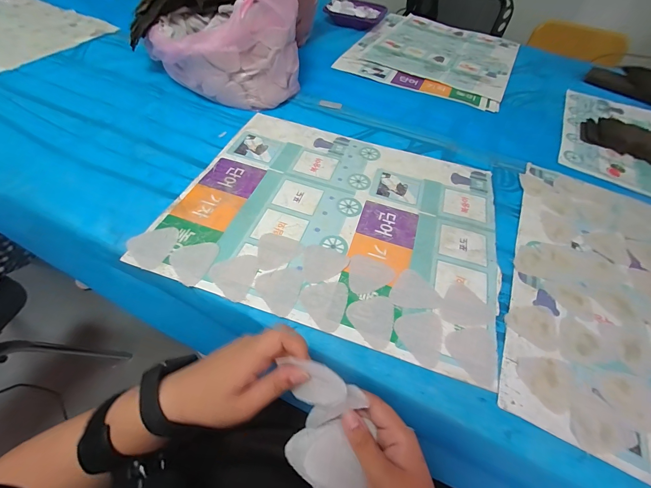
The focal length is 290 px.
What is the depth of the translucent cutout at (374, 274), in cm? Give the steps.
Edges: (348, 274), (394, 274)
True span ≈ 6.1 cm
Span in pixels = 394 - 348 = 46 px
Depth = focal length × true span / span in pixels = 290 × 6.1 / 46 = 38.5 cm
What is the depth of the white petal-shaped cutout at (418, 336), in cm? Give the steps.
Edges: (427, 311), (427, 368)
True span ≈ 6.7 cm
Span in pixels = 368 - 311 = 57 px
Depth = focal length × true span / span in pixels = 290 × 6.7 / 57 = 34.1 cm
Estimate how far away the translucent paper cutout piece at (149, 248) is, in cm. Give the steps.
Edges: (127, 242), (177, 242)
True span ≈ 6.6 cm
Span in pixels = 177 - 127 = 50 px
Depth = focal length × true span / span in pixels = 290 × 6.6 / 50 = 38.3 cm
